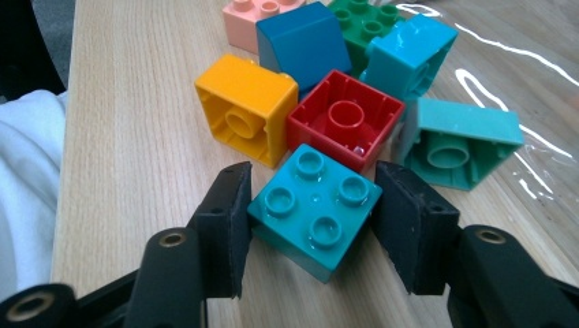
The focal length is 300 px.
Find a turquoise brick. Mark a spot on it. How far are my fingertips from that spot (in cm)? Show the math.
Where the fingertips would meet: at (312, 181), depth ≈ 11.2 cm
Turquoise brick: at (310, 208), depth ≈ 8.0 cm
Ahead = object depth - fingertip depth = 8.0 - 11.2 = -3.2 cm
Right of the fingertips ≈ -0.3 cm
Down from the fingertips ≈ 0.5 cm
Total distance = √(ahead² + right² + down²) = √((-3.2)² + (-0.3)² + 0.5²) = 3.3 cm
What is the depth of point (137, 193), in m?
0.116
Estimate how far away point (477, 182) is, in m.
0.108
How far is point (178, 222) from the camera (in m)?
0.110
